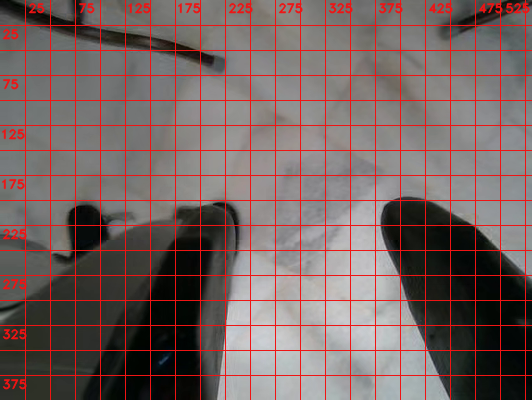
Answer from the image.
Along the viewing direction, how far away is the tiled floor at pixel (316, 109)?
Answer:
Somewhere near 62.0 cm.
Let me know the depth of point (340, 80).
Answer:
That's 61.7 cm.
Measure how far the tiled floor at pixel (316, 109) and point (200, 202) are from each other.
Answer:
They're about 27.5 cm apart.
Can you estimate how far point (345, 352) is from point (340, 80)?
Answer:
Around 50.9 cm, point to point.
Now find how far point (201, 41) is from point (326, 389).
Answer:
~69.0 cm
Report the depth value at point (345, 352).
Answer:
Close to 63.3 cm.
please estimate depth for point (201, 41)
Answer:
Roughly 61.7 cm from the viewpoint.
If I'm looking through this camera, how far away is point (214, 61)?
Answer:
Approximately 60.9 cm.
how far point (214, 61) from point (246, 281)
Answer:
About 40.8 cm, straight-line.
